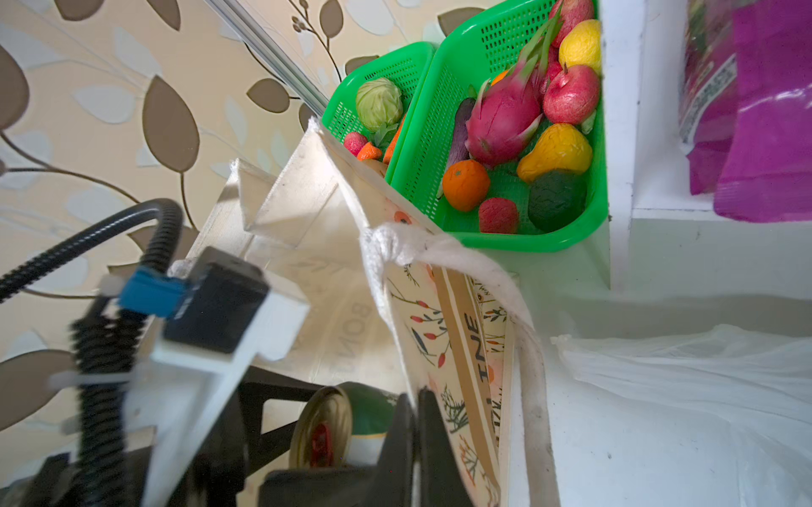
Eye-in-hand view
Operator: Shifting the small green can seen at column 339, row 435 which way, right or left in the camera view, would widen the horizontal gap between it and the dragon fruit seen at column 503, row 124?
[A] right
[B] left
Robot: [B] left
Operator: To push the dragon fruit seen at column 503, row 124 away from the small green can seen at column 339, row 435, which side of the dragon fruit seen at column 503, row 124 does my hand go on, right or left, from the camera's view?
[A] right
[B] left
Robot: [B] left
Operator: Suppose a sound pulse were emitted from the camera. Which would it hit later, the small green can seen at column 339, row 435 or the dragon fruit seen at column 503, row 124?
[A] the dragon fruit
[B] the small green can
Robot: [A] the dragon fruit
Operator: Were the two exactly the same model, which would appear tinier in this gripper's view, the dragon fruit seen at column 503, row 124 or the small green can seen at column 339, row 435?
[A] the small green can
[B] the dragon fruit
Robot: [B] the dragon fruit
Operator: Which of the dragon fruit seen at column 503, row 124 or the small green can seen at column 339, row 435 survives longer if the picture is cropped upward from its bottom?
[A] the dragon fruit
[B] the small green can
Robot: [A] the dragon fruit
